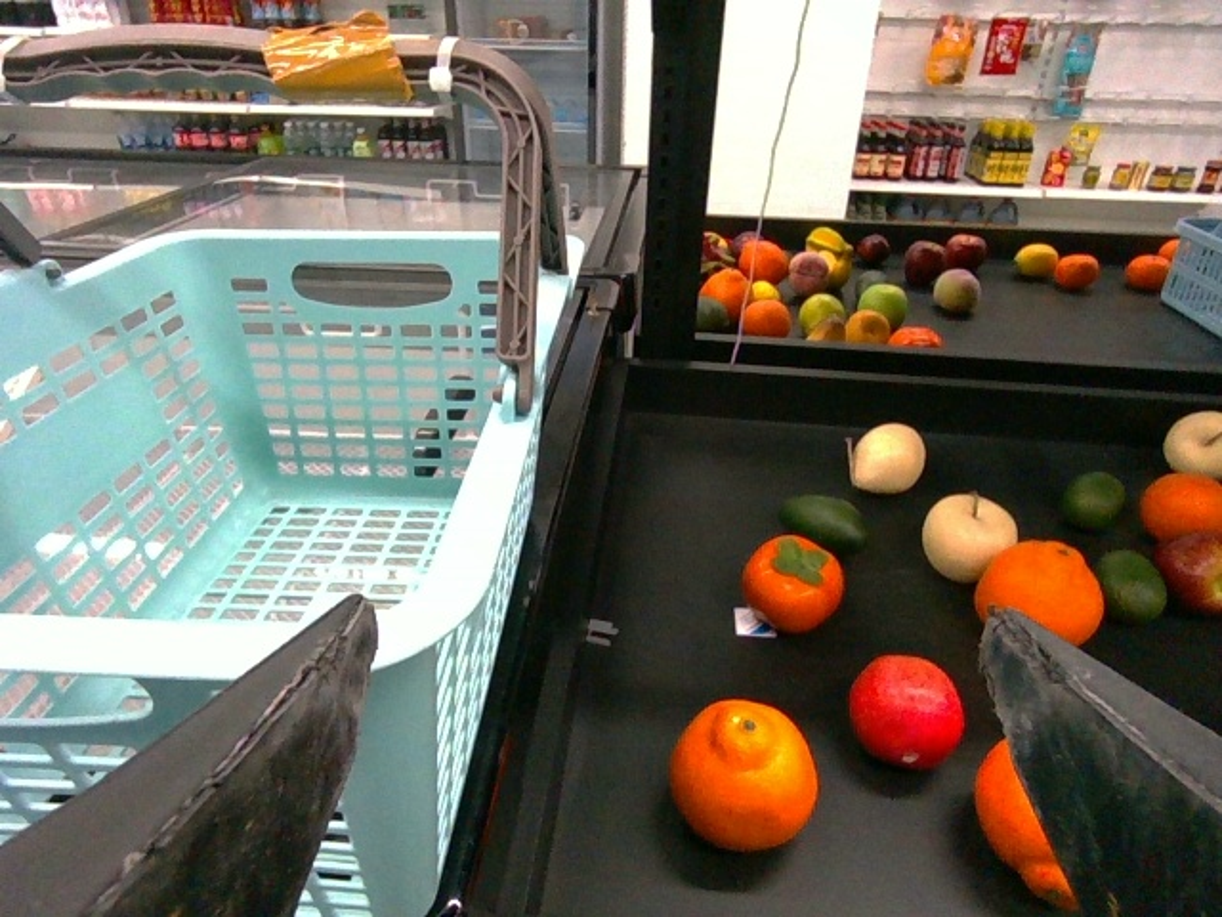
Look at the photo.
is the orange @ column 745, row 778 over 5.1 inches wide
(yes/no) no
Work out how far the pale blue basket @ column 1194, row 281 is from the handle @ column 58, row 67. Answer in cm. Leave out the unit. 170.4
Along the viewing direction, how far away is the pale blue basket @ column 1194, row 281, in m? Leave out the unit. 1.388
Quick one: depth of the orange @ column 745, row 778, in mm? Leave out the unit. 464
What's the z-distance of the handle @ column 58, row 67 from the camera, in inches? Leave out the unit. 11.0
